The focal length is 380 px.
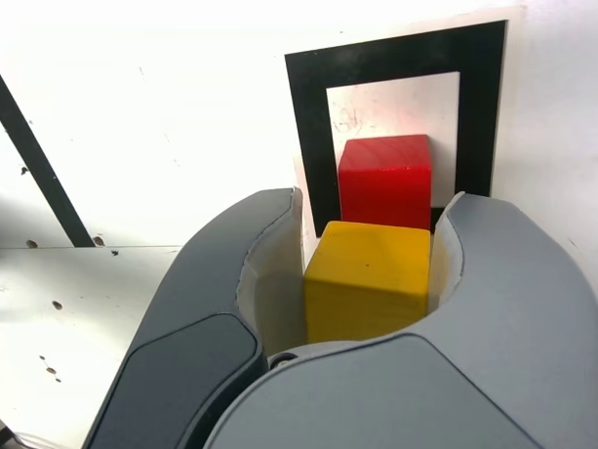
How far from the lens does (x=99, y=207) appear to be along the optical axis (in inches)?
10.23

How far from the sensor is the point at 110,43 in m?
0.197

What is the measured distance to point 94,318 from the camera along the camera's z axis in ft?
1.092

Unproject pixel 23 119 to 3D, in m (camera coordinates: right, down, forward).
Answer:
(-0.171, -0.065, 0.234)

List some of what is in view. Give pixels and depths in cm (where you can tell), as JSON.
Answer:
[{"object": "straight black strip", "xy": [33, 158], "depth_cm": 24.9}, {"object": "yellow cube", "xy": [369, 279]}, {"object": "red cube", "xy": [384, 181], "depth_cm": 16.7}]

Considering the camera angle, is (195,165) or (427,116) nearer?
(427,116)

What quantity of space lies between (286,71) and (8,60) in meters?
0.162

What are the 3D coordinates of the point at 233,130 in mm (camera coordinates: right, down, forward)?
(-36, -52, 209)

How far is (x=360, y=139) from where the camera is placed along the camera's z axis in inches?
7.76

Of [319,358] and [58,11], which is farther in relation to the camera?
[58,11]

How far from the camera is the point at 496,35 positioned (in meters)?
0.162

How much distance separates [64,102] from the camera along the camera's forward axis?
22.2 cm

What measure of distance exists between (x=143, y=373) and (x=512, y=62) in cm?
18.4

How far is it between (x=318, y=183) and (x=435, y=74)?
3.17 inches

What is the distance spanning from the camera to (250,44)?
0.184 meters

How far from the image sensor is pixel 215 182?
0.230m

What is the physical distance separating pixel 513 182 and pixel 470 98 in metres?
0.051

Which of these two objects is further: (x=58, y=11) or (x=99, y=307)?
(x=99, y=307)
